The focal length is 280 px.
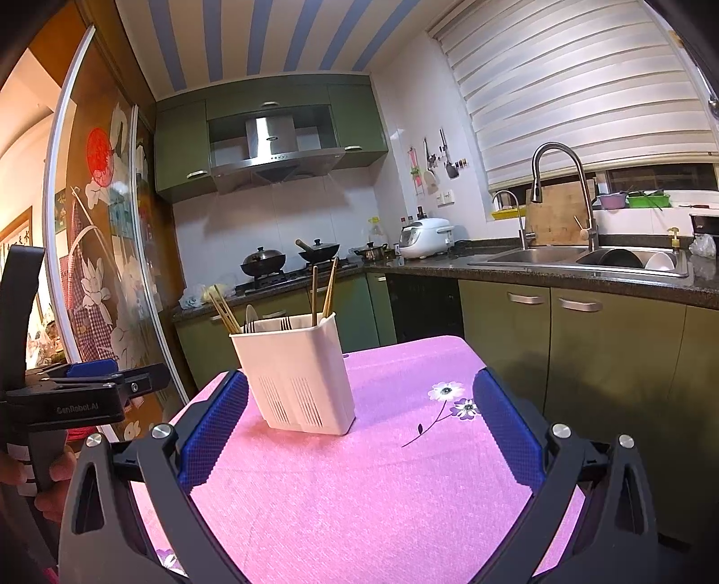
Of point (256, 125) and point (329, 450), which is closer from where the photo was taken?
point (329, 450)

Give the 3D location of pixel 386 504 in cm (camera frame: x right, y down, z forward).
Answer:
(2.8, 20.1, 21.1)

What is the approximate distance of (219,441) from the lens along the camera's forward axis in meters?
0.09

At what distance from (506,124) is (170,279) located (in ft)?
7.66

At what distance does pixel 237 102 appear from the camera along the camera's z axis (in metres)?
1.51

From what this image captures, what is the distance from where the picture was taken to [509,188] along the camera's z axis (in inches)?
50.70

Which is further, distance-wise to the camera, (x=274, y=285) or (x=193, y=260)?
(x=193, y=260)

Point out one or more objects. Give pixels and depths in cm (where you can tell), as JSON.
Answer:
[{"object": "spoon", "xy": [250, 316]}, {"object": "holder", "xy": [296, 373], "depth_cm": 32.2}]

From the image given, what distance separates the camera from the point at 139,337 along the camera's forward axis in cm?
95.3

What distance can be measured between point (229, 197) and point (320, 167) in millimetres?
762

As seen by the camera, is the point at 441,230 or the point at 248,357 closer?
the point at 248,357

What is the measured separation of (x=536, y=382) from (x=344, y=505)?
761 millimetres

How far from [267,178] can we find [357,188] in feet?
2.73

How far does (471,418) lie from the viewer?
0.31 meters

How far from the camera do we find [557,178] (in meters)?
0.98

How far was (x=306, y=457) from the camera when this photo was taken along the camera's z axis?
11.91 inches

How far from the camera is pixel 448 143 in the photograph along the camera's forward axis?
4.902 ft

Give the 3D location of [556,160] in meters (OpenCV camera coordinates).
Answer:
(0.949, -0.647, 0.944)
